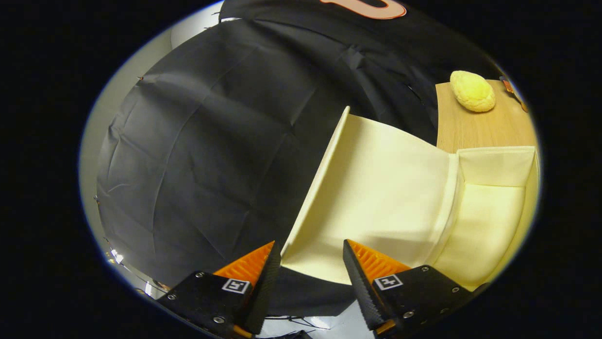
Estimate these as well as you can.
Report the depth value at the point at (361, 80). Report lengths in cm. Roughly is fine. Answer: 68
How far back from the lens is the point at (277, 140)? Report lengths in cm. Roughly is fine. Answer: 59
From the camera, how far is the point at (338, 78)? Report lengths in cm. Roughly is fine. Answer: 69
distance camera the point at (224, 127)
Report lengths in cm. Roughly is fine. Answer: 53
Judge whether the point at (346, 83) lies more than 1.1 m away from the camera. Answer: No.
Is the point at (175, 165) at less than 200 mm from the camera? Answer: No.
